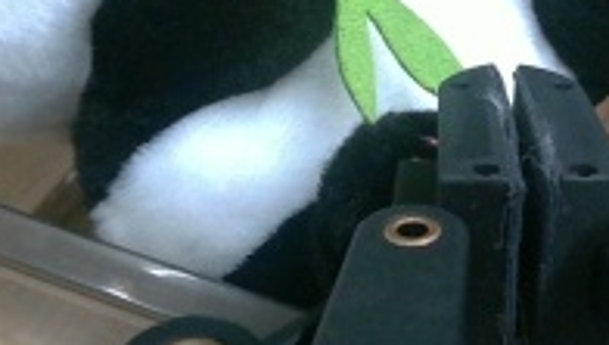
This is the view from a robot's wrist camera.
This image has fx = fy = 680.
How far does the camera sit from the surface at column 411, row 45? Report lengths in centimetres. Just the number. 15.0
The surface at column 476, row 209 closer than 14 cm to the lens? yes
Is the surface at column 532, row 212 out past 19 cm from the camera? no
Check if the surface at column 184, row 299 is closer to camera than the surface at column 299, row 256. yes
how far is the surface at column 532, row 212 from the surface at column 411, row 45 in real life
Report lengths in centimetres. Just the number. 7.5
Is the surface at column 175, row 290 nearer to the point the photo was taken from than the surface at column 557, row 290? no
